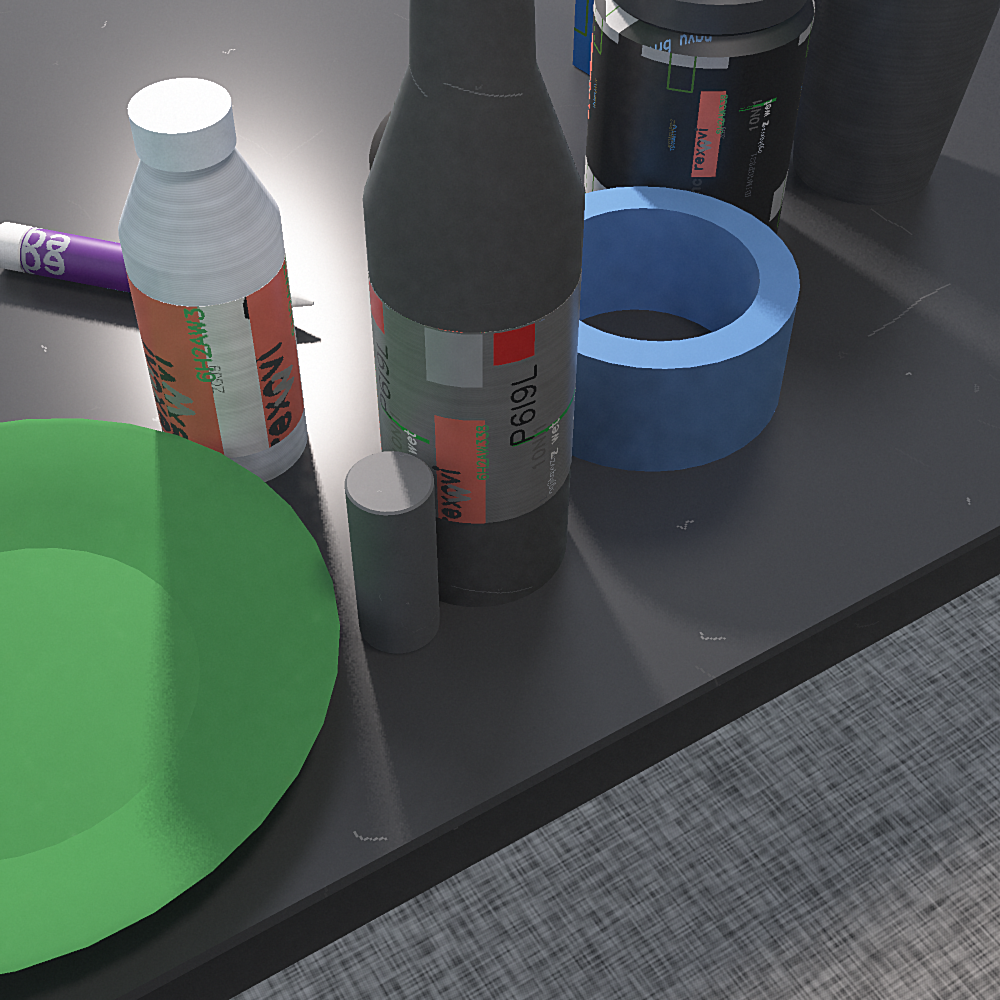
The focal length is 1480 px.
From the lens, the bottle at (211, 281) is about 451 mm away.
Between the spot at (782, 862) and the spot at (37, 910), the object deeper in the scene is the spot at (782, 862).
The cylinder at (394, 550) lies at roughly 430 mm from the camera.
The distance between the camera and the spot at (807, 205) comes out to 632 mm.
